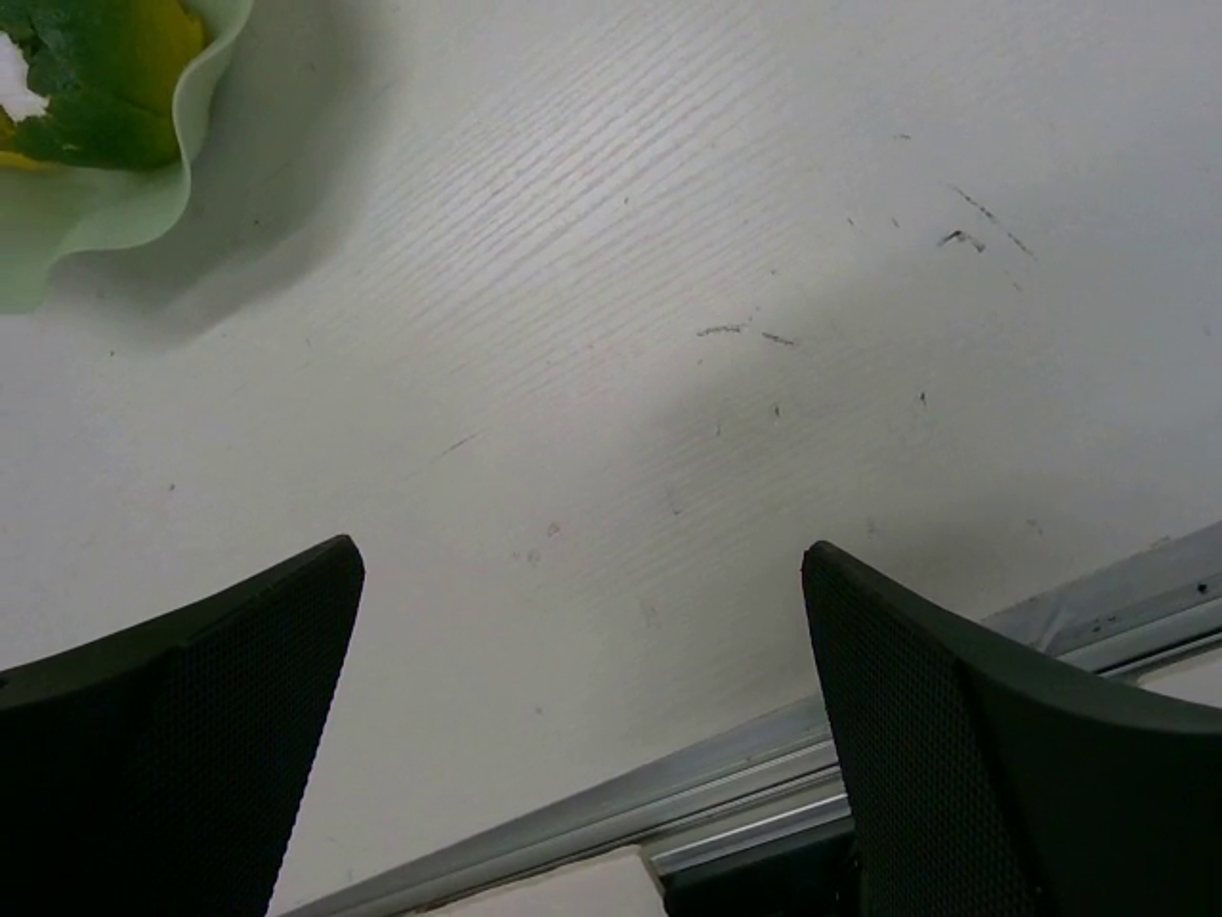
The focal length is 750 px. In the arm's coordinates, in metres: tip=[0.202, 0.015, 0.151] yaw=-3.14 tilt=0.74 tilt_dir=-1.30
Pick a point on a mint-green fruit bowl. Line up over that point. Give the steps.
Mint-green fruit bowl: at (62, 211)
Going straight down, the gripper lands at: (682, 451)
Offset right in the picture ~ -0.248 m
Offset up in the picture ~ 0.090 m
Picture right, in the arm's axes = (cos(yaw), sin(yaw)) = (cos(-3.14), sin(-3.14)) = (-1.000, -0.002)
Picture up, in the arm's axes = (-sin(yaw), cos(yaw)) = (0.002, -1.000)
Move = offset right * picture right + offset up * picture up = -0.248 * (-1.000, -0.002) + 0.090 * (0.002, -1.000) = (0.248, -0.090) m
New position = tip + move = (0.202, 0.015) + (0.248, -0.090) = (0.450, -0.075) m
Distance to move = sqrt(0.248**2 + (-0.090)**2) = 0.264 m
Already lined up (within 0.02 m)? 0.264 >= 0.02, so no
